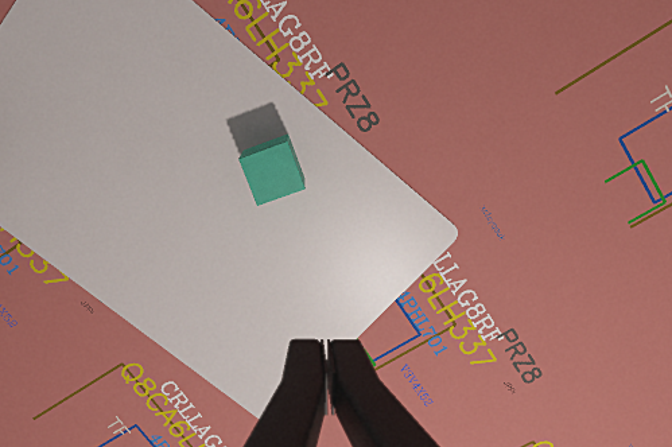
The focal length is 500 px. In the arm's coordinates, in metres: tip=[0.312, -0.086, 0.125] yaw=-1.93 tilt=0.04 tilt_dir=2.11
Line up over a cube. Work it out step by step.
Cube: at (272, 170)
Going straight down, the gripper lands at: (307, 173)
Offset right in the picture ~ -0.023 m
Offset up in the picture ~ 0.010 m
Picture right, in the arm's axes = (cos(yaw), sin(yaw)) = (cos(-1.93), sin(-1.93)) = (-0.352, -0.936)
Picture up, in the arm's axes = (-sin(yaw), cos(yaw)) = (0.936, -0.352)
Move = offset right * picture right + offset up * picture up = -0.023 * (-0.352, -0.936) + 0.010 * (0.936, -0.352) = (0.017, 0.018) m
Target = tip + move = (0.312, -0.086) + (0.017, 0.018) = (0.329, -0.068) m
Distance to move = sqrt(0.017**2 + 0.018**2) = 0.025 m
Already lined up (within 0.02 m)? 0.025 >= 0.02, so no
